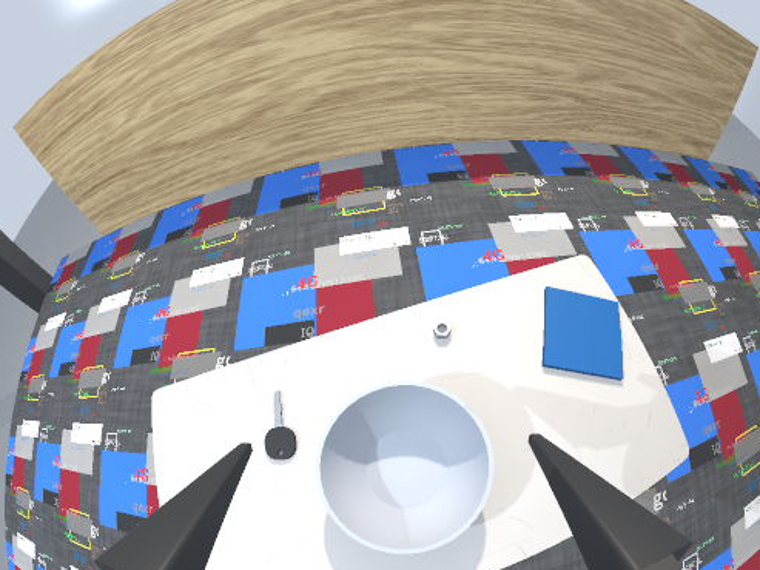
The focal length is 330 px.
**Question:** Up or down, going by the wrist camera, to point the end effector at the bowl at (404, 467)?
**Answer:** down

**Question:** Determine if pixel (188, 372) is positioned left of the end effector.
**Answer:** yep

**Question:** Distance of the nut at (444, 325) from the gripper fingertips? I need it in m. A rough figure will do. Leave out the unit.
**Answer:** 0.17

**Question:** lateral offset of the tile at (581, 335) from the gripper fingers? I need it in m. A rough figure will do.
**Answer:** 0.16 right

**Question:** displacement to pixel (343, 490), fingertip origin, gripper axes
I need it in m. A rough figure will do.
**Answer:** 0.03 left, 0.09 down, 0.07 forward

**Question:** Robot self-check: advance 0.08 meters in gripper direction; still short of the key at (279, 435)?
**Answer:** yep

**Question:** How far apart are the fingertips and pixel (534, 196)? I need it in m. A rough figure will do. Leave out the unit.
**Answer:** 0.33

**Question:** Is the key at (279, 435) to the gripper's left or to its right?
**Answer:** left

